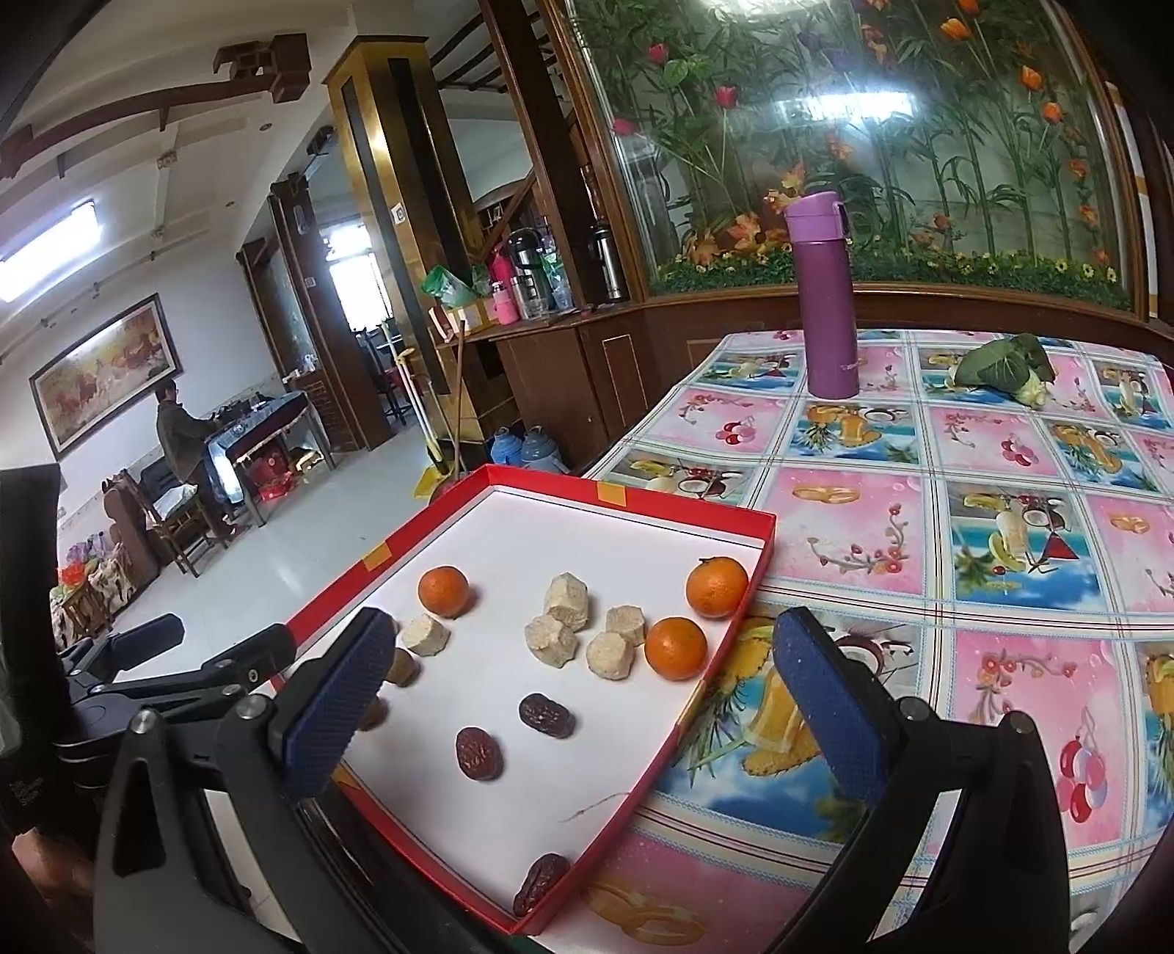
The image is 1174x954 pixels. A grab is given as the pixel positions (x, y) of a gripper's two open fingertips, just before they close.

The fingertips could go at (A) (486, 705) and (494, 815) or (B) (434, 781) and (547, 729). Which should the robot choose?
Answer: A

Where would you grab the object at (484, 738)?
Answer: [[445, 761], [521, 754]]

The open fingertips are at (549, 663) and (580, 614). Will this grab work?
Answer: No

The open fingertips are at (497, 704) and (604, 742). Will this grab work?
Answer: Yes

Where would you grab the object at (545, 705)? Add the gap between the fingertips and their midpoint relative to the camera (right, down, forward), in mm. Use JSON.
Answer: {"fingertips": [[528, 751], [567, 692]], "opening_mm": 38, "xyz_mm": [-16, 117, 202]}

